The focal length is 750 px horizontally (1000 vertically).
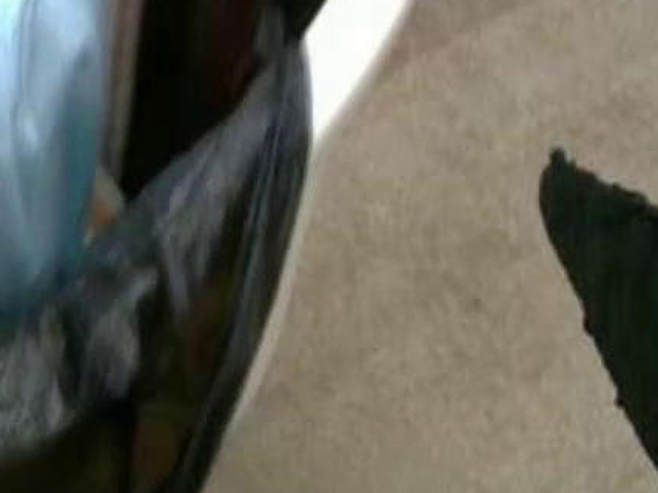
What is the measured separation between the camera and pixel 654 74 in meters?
0.760

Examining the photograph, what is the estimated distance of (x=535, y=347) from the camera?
570 mm

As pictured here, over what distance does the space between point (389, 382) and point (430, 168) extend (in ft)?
0.578

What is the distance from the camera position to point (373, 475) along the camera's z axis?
50.6 cm

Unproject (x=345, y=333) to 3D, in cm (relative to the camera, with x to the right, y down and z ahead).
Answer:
(0.9, 4.7, 56.8)

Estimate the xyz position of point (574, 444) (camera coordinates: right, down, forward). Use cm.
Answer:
(15.1, 9.4, 52.8)

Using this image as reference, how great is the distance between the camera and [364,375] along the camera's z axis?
1.800 feet

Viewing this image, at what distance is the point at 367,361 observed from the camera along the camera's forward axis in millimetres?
556

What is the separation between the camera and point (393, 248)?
61.6 centimetres

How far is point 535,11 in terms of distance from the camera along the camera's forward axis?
81.4 centimetres

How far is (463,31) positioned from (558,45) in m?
0.088

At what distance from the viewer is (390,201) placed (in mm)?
642

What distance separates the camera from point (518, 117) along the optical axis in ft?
2.348

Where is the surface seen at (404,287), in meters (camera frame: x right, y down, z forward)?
(0.053, 0.022, 0.595)
